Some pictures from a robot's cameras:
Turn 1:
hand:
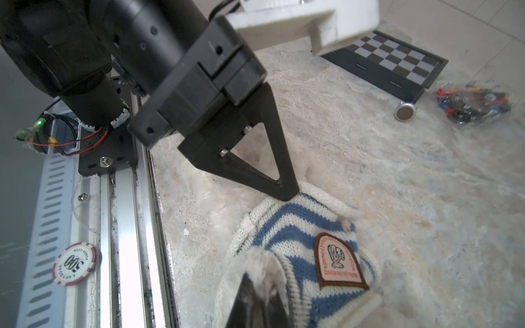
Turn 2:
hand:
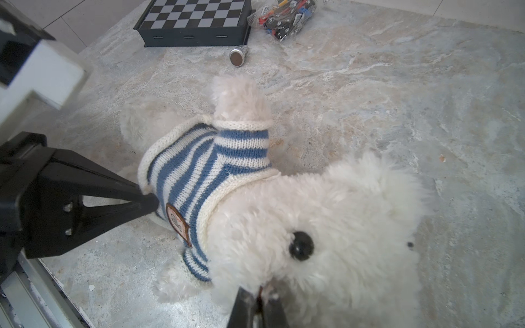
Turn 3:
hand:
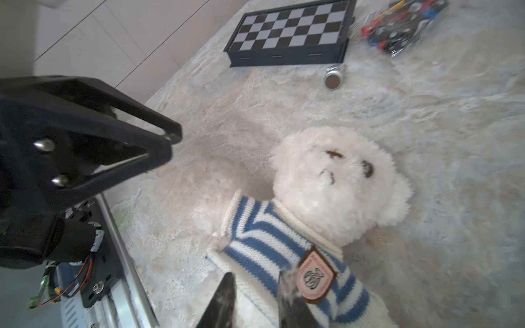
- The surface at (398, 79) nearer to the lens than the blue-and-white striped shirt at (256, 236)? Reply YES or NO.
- NO.
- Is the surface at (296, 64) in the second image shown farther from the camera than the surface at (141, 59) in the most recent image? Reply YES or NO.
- NO.
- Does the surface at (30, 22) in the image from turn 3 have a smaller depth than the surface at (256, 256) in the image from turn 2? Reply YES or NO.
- NO.
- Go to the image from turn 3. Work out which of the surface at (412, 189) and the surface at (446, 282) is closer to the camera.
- The surface at (446, 282).
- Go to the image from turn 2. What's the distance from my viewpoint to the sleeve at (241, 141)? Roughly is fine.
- 0.13 m.
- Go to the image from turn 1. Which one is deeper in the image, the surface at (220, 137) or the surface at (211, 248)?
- The surface at (211, 248).
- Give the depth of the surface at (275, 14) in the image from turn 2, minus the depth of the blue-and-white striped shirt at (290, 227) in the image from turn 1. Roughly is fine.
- 0.27 m.
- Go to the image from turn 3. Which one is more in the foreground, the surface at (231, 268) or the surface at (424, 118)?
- The surface at (231, 268).
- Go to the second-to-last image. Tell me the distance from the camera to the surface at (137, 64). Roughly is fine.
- 0.42 m.
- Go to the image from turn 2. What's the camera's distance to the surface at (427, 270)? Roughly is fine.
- 0.21 m.
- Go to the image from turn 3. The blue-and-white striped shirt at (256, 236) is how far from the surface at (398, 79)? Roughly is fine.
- 0.32 m.
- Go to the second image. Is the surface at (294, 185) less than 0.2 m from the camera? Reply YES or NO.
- YES.
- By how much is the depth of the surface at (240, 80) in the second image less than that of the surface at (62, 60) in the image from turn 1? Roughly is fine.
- 0.05 m.
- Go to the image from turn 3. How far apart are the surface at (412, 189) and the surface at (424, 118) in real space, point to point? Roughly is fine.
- 0.10 m.
